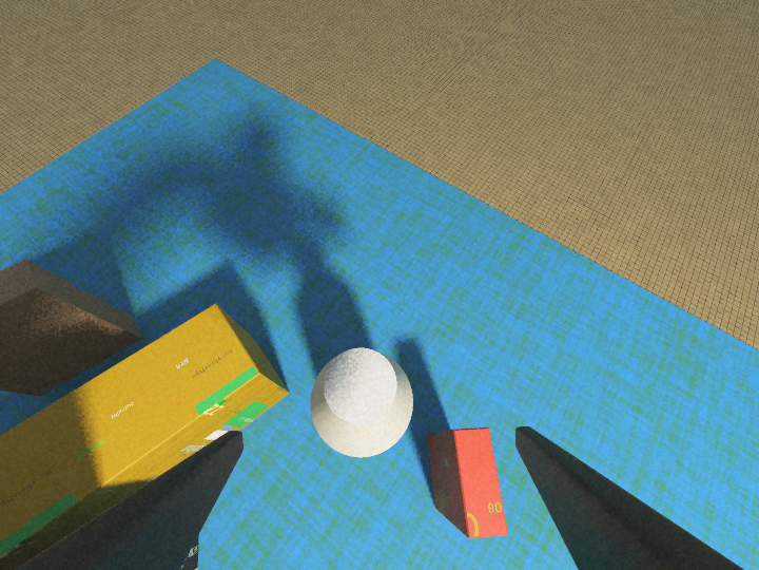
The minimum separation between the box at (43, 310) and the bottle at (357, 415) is 189 millimetres.
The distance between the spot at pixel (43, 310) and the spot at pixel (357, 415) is 241 millimetres.
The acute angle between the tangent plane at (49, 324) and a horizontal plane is 90°.
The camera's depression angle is 64°.
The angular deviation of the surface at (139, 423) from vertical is 90°.
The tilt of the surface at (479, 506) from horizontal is 0°.
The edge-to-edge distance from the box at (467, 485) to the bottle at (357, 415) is 28 millimetres.
